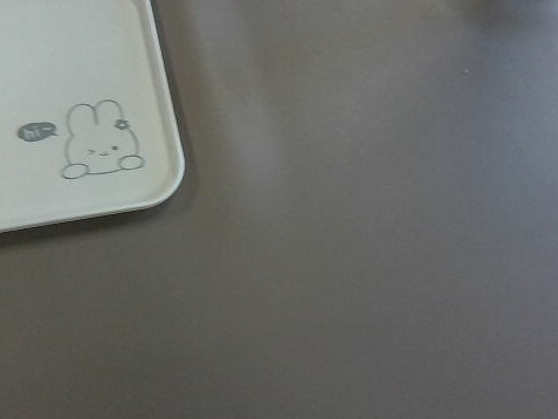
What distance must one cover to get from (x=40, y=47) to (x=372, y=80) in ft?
0.911

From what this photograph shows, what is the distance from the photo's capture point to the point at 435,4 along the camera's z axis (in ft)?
1.668

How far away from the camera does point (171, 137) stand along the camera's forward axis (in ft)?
1.356

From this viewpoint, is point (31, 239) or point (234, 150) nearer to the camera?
point (31, 239)

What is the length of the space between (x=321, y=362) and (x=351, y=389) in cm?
2.6

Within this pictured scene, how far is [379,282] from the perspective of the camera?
40.4 centimetres

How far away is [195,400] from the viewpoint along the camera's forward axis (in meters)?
0.357

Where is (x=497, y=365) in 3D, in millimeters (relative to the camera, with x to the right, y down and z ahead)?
(154, 110, 394)

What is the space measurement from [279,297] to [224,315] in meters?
0.041

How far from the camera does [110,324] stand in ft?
1.201

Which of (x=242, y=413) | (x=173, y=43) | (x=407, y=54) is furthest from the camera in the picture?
(x=407, y=54)

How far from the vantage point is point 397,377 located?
38.1cm

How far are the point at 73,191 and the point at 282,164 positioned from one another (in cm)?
15.9

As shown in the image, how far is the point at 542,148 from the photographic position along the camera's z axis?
467 millimetres

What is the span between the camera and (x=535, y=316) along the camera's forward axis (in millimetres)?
412

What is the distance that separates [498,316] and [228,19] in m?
0.325

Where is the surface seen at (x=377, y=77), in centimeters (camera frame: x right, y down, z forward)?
(8.5, -11.4, 47.0)

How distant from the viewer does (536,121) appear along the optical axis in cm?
47.6

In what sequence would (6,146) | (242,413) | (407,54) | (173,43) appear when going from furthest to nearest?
(407,54), (173,43), (6,146), (242,413)

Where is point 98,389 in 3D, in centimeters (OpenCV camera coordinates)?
(-11.6, 11.6, 35.1)

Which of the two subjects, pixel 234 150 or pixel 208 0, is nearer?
pixel 234 150

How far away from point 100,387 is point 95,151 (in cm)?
17.0

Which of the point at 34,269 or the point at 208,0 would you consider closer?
the point at 34,269
